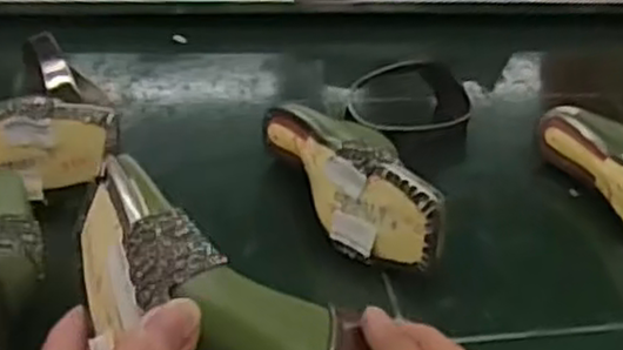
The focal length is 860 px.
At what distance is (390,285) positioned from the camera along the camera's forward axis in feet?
2.000

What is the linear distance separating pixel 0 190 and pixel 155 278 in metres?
0.277

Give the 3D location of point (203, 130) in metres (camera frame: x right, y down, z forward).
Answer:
(-0.097, -0.040, 0.786)

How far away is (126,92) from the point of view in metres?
0.833

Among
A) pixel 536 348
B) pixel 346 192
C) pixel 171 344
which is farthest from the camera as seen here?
pixel 346 192

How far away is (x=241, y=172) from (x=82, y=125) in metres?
0.150

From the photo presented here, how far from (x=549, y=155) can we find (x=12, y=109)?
0.440 m

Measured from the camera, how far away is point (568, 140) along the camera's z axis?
2.379 feet

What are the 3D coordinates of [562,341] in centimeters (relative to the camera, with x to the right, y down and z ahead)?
(16.2, 10.8, 54.3)

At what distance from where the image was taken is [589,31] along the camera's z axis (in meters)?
1.438

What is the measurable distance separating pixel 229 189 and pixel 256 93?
16.6cm

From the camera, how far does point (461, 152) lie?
32.63 inches

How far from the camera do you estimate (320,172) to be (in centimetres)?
63.5

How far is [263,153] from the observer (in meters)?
0.759

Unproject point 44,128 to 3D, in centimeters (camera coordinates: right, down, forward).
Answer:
(-19.1, -3.3, 63.2)

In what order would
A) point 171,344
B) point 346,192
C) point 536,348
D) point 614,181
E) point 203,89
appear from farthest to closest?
point 203,89, point 614,181, point 346,192, point 536,348, point 171,344

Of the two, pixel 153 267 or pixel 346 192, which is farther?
pixel 346 192

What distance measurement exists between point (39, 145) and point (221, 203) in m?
0.150

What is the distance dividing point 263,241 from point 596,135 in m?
0.295

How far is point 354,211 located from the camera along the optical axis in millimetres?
609

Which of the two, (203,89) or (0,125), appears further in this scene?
(203,89)

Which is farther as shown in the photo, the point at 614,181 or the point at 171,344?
the point at 614,181

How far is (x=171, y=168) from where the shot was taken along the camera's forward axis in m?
0.738
